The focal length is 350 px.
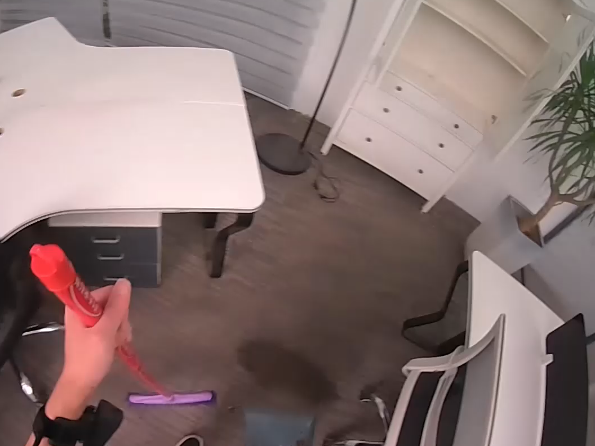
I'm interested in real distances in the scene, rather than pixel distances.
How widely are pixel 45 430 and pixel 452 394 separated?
1027 millimetres

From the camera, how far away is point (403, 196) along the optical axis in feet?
7.489

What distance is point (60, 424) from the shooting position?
23.3 cm

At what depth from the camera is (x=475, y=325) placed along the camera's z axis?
98.9 centimetres

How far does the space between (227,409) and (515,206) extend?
1913 millimetres

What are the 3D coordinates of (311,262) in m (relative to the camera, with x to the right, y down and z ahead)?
(0.077, 0.212, 1.872)

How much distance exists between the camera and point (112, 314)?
0.265 m

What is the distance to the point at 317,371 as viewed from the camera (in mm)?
1508

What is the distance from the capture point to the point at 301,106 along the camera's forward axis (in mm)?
2528

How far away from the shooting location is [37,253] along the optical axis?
0.539 feet

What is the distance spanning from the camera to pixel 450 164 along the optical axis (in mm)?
2049

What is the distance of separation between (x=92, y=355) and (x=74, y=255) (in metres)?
1.310

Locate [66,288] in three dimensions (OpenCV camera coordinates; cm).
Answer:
(-15.4, 4.0, 19.3)

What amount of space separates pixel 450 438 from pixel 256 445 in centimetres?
64.0

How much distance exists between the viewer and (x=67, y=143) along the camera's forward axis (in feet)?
3.045

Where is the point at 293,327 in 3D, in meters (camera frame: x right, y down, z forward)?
(-0.013, 0.495, 1.604)
